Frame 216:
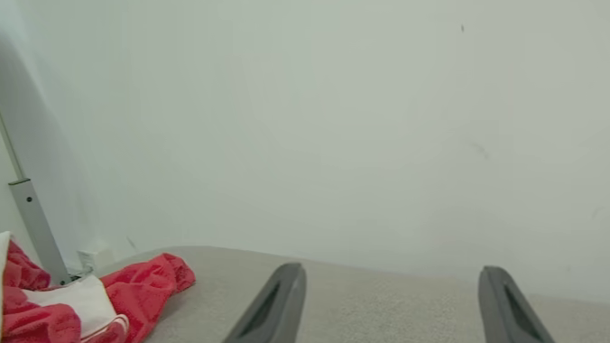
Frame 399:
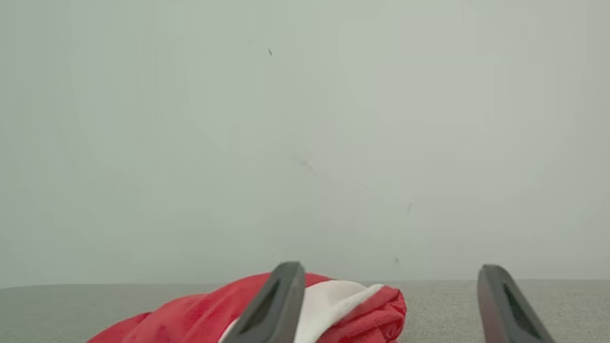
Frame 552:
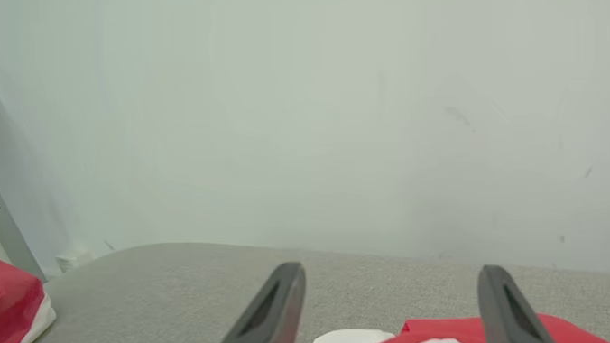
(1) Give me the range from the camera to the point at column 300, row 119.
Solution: 69.3 cm
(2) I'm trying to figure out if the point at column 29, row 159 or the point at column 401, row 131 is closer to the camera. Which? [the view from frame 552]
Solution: the point at column 401, row 131
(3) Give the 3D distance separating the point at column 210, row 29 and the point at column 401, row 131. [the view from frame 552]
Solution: 32.9 cm
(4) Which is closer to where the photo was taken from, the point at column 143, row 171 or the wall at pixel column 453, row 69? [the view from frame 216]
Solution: the wall at pixel column 453, row 69
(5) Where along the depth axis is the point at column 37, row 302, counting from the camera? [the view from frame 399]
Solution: 52.8 cm
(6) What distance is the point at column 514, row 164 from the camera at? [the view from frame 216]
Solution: 56.5 cm
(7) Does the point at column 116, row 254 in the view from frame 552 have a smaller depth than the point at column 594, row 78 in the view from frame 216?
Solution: no
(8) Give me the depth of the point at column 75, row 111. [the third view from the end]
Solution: 109.6 cm
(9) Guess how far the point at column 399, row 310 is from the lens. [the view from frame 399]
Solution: 23.1 cm
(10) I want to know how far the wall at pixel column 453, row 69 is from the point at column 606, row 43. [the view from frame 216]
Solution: 18.7 cm
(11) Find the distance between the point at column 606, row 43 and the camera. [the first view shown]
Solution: 46.4 cm
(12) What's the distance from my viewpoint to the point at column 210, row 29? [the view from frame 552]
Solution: 72.2 cm
